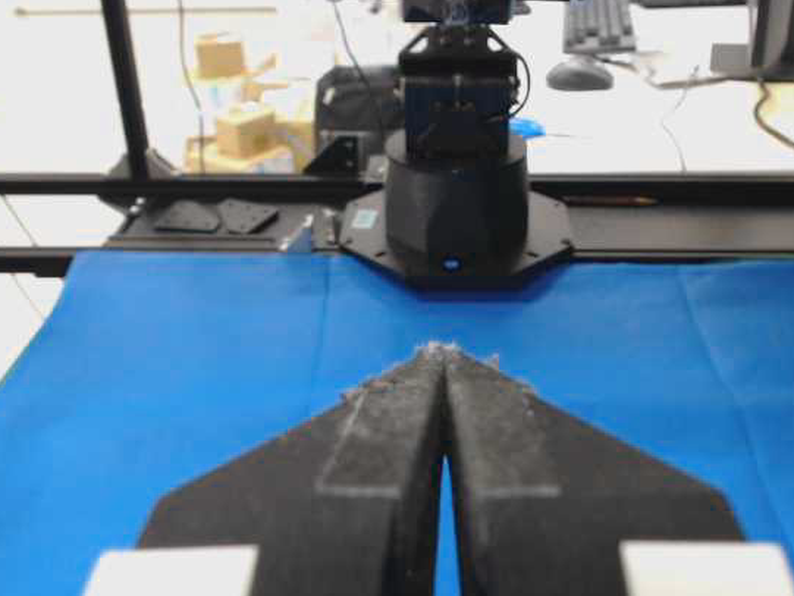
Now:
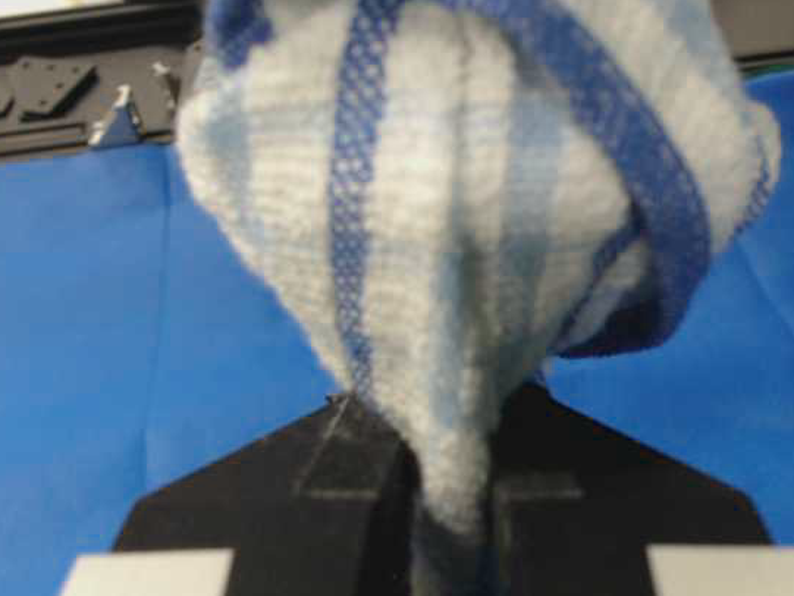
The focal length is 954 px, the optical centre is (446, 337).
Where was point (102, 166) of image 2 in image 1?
[284, 264]
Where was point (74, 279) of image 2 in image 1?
[263, 323]
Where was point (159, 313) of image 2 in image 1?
[319, 346]
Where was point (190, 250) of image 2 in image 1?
[341, 316]
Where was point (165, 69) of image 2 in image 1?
[332, 213]
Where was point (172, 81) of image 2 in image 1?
[336, 222]
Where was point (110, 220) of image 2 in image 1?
[289, 294]
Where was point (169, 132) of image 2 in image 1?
[332, 250]
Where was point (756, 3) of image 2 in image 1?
[745, 224]
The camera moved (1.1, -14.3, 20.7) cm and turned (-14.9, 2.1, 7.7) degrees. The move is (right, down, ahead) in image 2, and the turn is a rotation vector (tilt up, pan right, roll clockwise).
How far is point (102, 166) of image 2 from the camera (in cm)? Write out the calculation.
Match in image 1: (284, 264)
Lens distortion: small
With the camera's turn undone = (284, 264) rotated by (14.9, -2.1, -7.7) degrees = (212, 30)
Disparity in y = 30 - 166 = -136 px
Pixels from centre = 30 - 337 = -307 px
Depth = (focal length * move down - pixels from centre * move ahead) / disparity = (954 * (-14.3) - (-307) * 20.7) / (-136) = (-13642.2 - (-6354.9)) / (-136) = -7287.3 / (-136) = 53.6 cm
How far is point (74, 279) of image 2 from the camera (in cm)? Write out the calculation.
Match in image 1: (263, 323)
Lens distortion: small
With the camera's turn undone = (263, 323) rotated by (14.9, -2.1, -7.7) degrees = (202, 97)
Disparity in y = 97 - 279 = -182 px
Pixels from centre = 97 - 337 = -240 px
Depth = (focal length * move down - pixels from centre * move ahead) / disparity = (954 * (-14.3) - (-240) * 20.7) / (-182) = (-13642.2 - (-4968)) / (-182) = -8674.2 / (-182) = 47.7 cm
